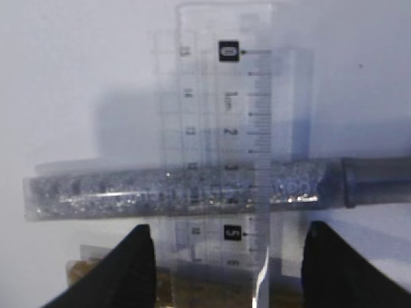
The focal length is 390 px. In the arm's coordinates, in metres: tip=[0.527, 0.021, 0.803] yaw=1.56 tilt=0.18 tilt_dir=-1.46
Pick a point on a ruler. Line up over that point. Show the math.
Ruler: at (222, 134)
Where the gripper would land: (226, 232)
Offset right in the image ≈ -0.002 m
Offset up in the image ≈ 0.030 m
Image right, in the arm's axes = (cos(yaw), sin(yaw)) = (cos(1.56), sin(1.56)) = (0.011, 1.000)
Image up, in the arm's axes = (-sin(yaw), cos(yaw)) = (-1.000, 0.011)
Move = offset right · image right + offset up · image up = -0.002 · (0.011, 1.000) + 0.030 · (-1.000, 0.011) = (-0.030, -0.002) m
Goal = tip + move = (0.527, 0.021) + (-0.030, -0.002) = (0.497, 0.019) m
Length of the move = √((-0.030)² + (-0.002)²) = 0.030 m
Lined up already (within 0.02 m)? 0.030 ≥ 0.02, so no
